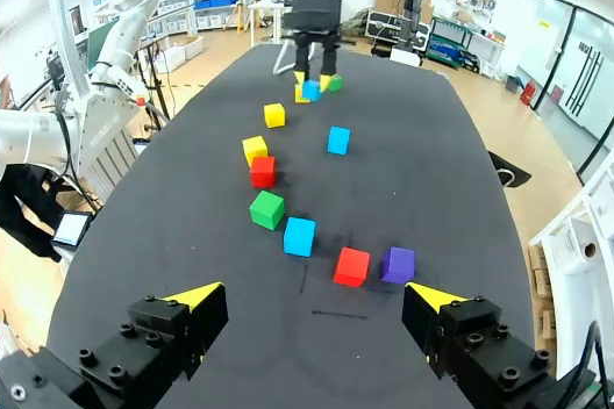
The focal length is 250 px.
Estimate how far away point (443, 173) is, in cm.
37.6
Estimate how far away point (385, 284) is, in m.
0.257
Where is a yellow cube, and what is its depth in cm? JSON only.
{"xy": [255, 148], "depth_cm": 33.5}
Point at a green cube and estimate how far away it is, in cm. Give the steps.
Position in the image: (268, 208)
Edges: (259, 225), (274, 196)
Apparent size = √((274 - 259)² + (225 - 196)²) = 33 px
True size ≈ 3.9 cm
Depth = focal length × true size / apparent size = 250 × 3.9 / 33 = 29.5 cm
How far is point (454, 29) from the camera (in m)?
2.735
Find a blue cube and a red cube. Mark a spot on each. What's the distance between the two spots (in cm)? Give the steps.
Blue cube: at (299, 231), depth ≈ 25.7 cm
Red cube: at (354, 264), depth ≈ 24.0 cm
Gap in the image plane ≈ 6.4 cm
Depth gap = 25.7 - 24.0 = 1.7 cm
Straight-line distance = √(gap in the image plane² + depth gap²) = √(6.4² + 1.7²) = 6.6 cm
